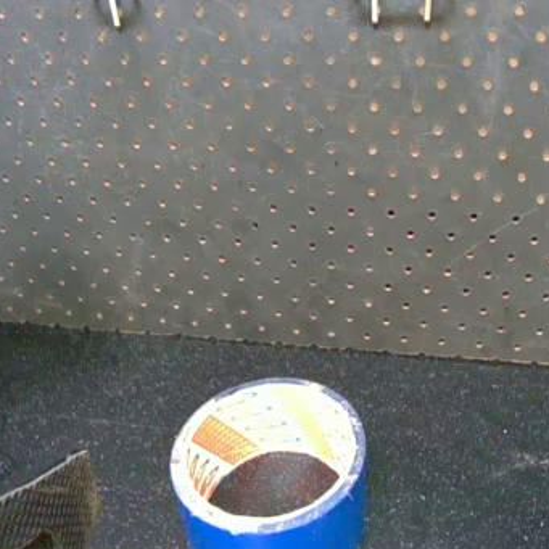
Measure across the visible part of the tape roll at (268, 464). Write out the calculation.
Physical size ≈ 8.3 cm
Opposite edges: (173, 480), (364, 477)
Size in the image = √((364 - 173)² + (480 - 477)²) = 191 px
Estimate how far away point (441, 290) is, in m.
0.350
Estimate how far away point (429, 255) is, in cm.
34.1
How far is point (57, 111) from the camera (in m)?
0.340
